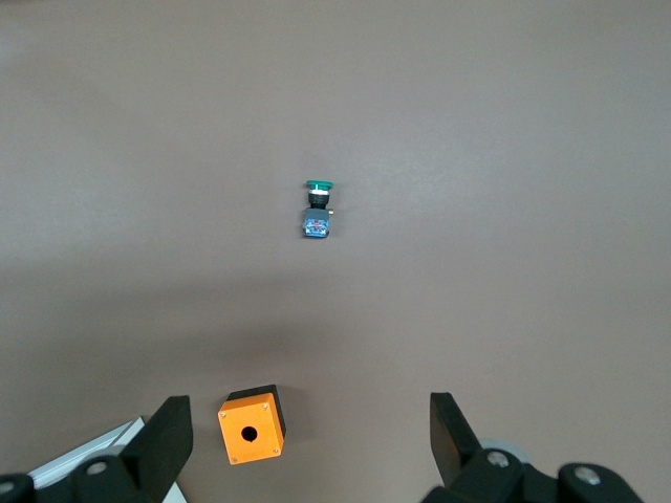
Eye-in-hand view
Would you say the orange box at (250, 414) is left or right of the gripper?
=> left
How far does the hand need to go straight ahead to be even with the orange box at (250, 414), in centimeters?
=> 36.4
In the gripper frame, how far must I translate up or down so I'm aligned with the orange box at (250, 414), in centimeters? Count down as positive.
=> 20.2
